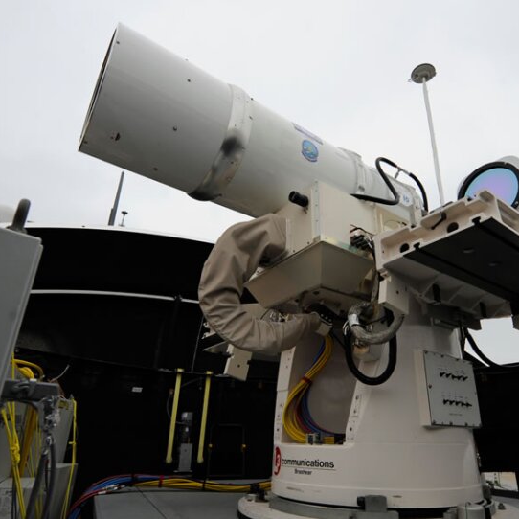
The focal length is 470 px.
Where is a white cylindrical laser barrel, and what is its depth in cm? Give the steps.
Location: (212, 134)
Edge pixels: (97, 91), (410, 212)
Apparent size = √((410 − 97)² + (212 − 91)²) = 336 px
Actual size ≈ 166.1 cm
Depth = focal length × actual size / apparent size = 470 × 166.1 / 336 = 232.3 cm
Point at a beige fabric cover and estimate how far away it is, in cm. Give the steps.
Location: (233, 281)
Edge pixels: (236, 224), (261, 350)
Apparent size = √((261 − 236)² + (350 − 224)²) = 128 px
Actual size ≈ 61.9 cm
Depth = focal length × actual size / apparent size = 470 × 61.9 / 128 = 227.3 cm
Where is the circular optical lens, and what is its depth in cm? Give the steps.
Location: (496, 184)
Edge pixels: (469, 183), (518, 185)
Apparent size = √((518 − 469)² + (185 − 183)²) = 49 px
Actual size ≈ 27.3 cm
Depth = focal length × actual size / apparent size = 470 × 27.3 / 49 = 261.9 cm
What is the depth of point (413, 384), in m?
2.243
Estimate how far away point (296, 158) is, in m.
2.559
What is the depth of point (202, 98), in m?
2.320
